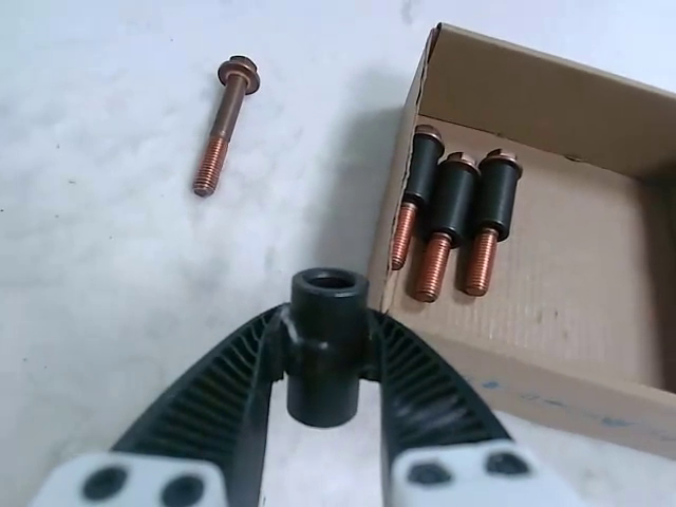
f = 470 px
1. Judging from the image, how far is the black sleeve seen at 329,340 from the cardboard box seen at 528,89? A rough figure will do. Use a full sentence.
Measured in 3D, the distance from the black sleeve seen at 329,340 to the cardboard box seen at 528,89 is 16 centimetres.
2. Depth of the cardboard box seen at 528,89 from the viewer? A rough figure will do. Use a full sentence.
From where the picture was taken, the cardboard box seen at 528,89 is about 22 centimetres away.
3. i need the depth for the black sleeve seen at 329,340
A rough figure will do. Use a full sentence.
The depth at the black sleeve seen at 329,340 is 11 centimetres.
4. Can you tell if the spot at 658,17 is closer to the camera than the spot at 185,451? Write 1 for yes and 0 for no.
0
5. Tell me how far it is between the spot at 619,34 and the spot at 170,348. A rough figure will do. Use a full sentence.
The 3D distance between the spot at 619,34 and the spot at 170,348 comes to 34 centimetres.
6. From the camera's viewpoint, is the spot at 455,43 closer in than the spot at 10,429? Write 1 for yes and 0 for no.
0
